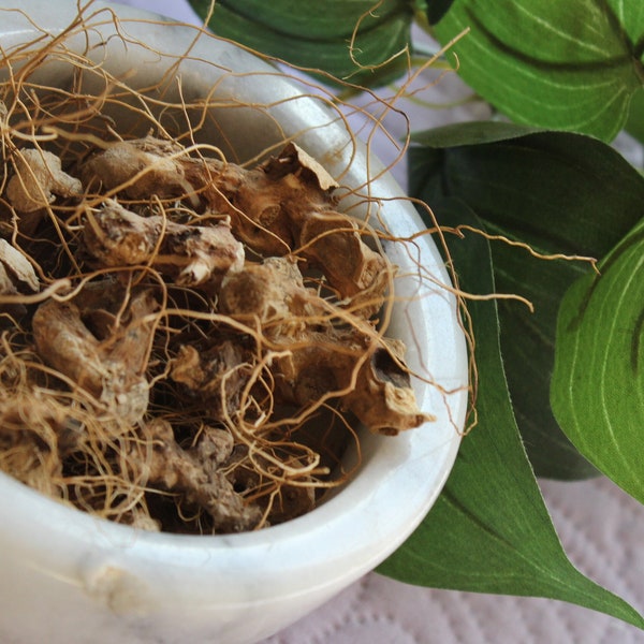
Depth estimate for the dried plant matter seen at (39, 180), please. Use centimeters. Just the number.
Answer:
24.3
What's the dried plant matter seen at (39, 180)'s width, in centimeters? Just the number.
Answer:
1.2
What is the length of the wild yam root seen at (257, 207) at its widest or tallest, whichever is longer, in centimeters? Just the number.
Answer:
5.3
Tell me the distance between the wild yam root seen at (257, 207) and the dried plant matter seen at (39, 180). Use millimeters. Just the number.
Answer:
37
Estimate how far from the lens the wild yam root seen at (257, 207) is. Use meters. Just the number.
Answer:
0.252
